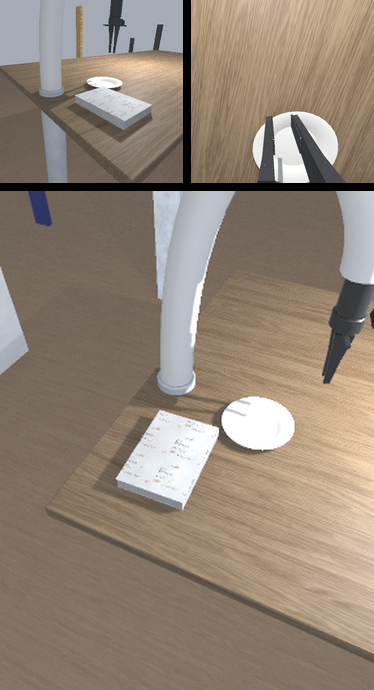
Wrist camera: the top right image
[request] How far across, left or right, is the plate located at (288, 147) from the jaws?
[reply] 0.028 metres right, roughly.
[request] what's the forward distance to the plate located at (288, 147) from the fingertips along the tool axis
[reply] Around 0.120 metres forward.
